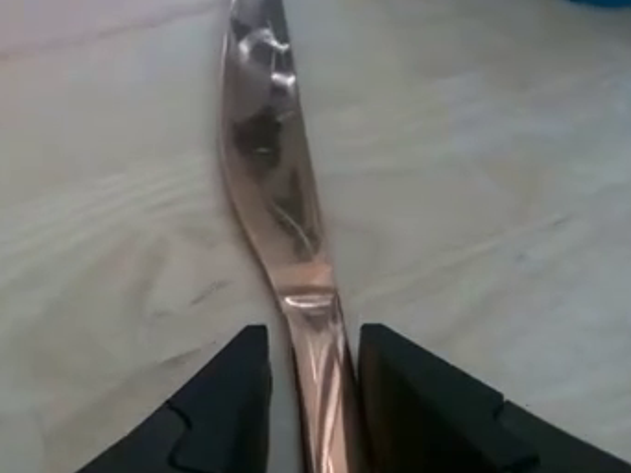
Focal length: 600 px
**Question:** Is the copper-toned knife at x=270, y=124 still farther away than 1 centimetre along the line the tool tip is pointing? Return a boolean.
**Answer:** true

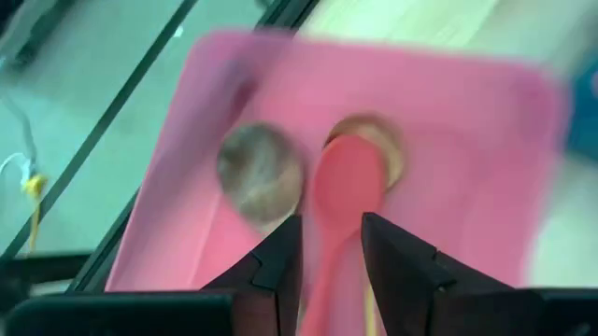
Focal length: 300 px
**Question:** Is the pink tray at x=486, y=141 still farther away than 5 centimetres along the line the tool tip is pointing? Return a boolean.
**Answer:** true

